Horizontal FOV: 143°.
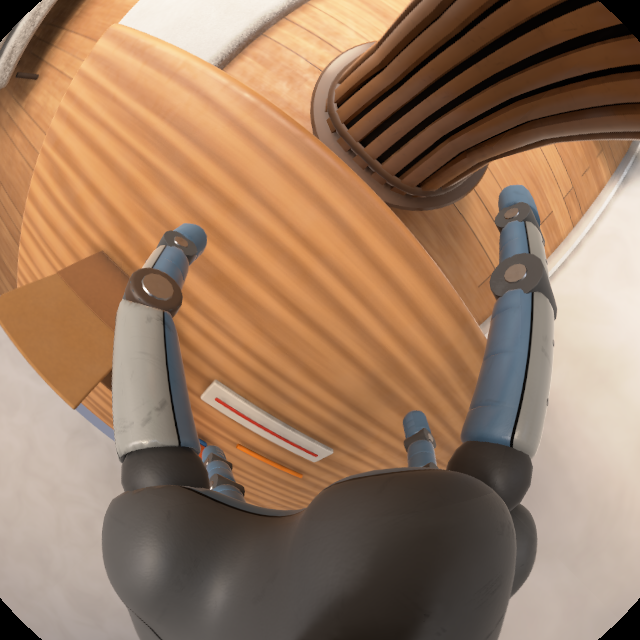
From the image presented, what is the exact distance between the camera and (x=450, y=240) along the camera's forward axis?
988 mm

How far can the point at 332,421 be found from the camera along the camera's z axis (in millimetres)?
440

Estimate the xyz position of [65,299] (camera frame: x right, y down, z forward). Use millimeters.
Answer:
(-300, -24, 193)

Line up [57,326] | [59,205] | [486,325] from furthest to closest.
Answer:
[486,325] → [59,205] → [57,326]

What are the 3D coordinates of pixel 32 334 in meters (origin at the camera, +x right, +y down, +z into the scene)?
(-0.277, 0.014, 0.132)

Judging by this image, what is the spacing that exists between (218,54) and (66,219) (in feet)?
2.979

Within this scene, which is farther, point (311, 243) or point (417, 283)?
point (417, 283)

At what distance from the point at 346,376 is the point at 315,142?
32.6cm

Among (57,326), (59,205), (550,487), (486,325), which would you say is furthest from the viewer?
(486,325)

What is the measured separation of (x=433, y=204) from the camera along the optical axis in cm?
67.1

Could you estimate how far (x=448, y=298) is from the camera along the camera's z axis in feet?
1.061

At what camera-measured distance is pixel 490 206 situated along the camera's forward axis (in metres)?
0.898

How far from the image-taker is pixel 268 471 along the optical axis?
54.1 cm

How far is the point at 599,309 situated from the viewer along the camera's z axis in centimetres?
63.2

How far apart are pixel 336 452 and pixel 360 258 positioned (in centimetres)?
40.4

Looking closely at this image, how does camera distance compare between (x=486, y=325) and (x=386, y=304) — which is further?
(x=486, y=325)

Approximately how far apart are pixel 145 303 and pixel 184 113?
30.3 centimetres

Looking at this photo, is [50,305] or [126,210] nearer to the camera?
[50,305]

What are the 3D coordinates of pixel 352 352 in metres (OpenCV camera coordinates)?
(0.047, 0.047, 0.366)

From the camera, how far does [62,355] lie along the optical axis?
0.156 metres

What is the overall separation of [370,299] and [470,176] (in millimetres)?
655

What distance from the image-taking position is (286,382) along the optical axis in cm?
39.5

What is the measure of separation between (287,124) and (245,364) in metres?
0.335
